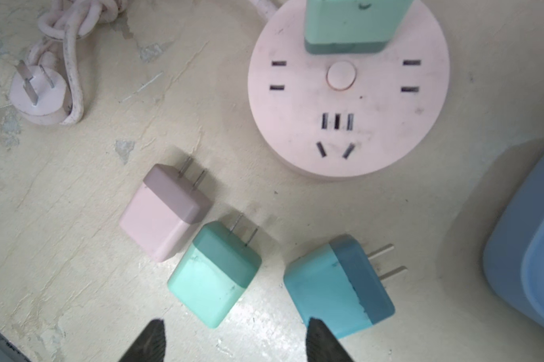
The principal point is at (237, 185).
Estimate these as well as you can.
Query: State the position of the round pink power strip relative to the fingertips of the gripper as x, y, z values in centimeters, with the camera axes being x right, y down, z forward.
Result: [5.8, -8.7, 4.6]
